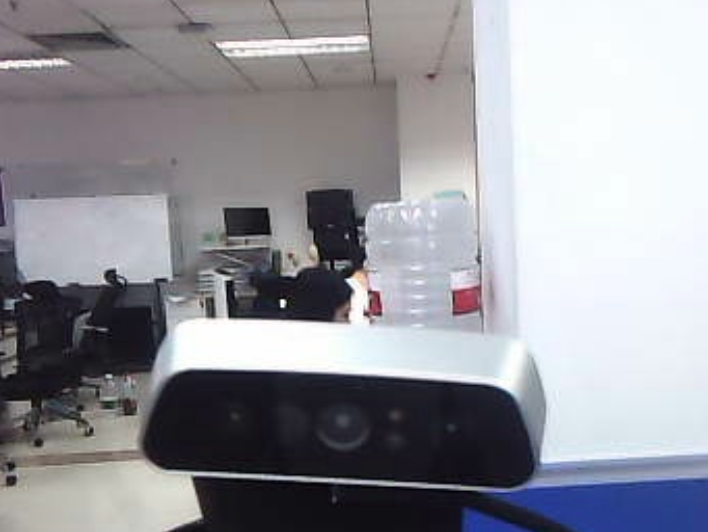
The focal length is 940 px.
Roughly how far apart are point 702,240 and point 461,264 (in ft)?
1.454

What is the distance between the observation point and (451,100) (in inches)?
210.57

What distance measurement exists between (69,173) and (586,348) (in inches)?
171.18

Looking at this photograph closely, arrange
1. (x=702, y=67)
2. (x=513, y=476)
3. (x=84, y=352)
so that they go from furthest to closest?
1. (x=84, y=352)
2. (x=702, y=67)
3. (x=513, y=476)

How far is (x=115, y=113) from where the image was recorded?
5.397 m

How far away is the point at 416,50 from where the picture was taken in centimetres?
540.8

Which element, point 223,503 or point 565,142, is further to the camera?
point 565,142

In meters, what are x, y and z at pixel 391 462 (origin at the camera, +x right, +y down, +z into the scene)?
(0.007, 0.035, 0.167)

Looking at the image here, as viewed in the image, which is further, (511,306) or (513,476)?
(511,306)

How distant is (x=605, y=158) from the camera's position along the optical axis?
5.131ft

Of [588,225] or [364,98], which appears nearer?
[588,225]

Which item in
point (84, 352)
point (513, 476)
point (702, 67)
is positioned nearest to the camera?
point (513, 476)

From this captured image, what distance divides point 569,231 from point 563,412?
0.308 meters

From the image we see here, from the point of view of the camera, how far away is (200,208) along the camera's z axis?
17.662ft

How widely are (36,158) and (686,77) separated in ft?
14.843

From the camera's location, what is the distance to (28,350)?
4412 mm

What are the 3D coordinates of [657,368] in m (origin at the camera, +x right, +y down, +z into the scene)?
(0.515, 0.174, 1.572)

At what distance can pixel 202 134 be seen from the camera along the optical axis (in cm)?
538.0

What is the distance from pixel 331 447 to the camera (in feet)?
0.549

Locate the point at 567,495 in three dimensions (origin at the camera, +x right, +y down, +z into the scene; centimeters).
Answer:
(14.4, 15.5, 62.2)

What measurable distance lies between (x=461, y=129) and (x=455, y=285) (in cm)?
367.4

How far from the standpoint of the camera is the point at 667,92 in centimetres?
155.5

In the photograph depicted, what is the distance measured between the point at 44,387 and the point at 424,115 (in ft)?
8.134
